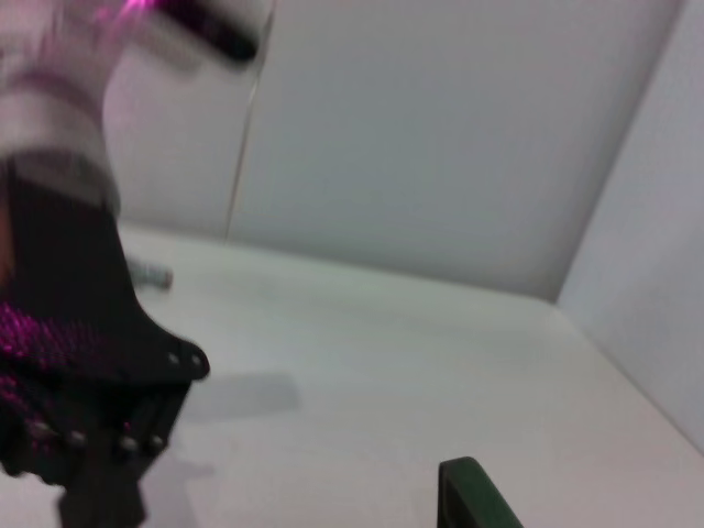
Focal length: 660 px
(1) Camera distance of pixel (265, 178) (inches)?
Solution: ~28.8 in.
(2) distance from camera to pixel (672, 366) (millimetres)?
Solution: ~659 mm.
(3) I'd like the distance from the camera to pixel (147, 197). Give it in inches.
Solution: ~28.0 in.
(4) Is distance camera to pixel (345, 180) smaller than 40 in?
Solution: Yep.
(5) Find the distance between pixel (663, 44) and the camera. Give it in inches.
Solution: ~29.7 in.
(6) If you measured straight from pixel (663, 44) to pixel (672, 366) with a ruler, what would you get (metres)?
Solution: ~0.362 m.
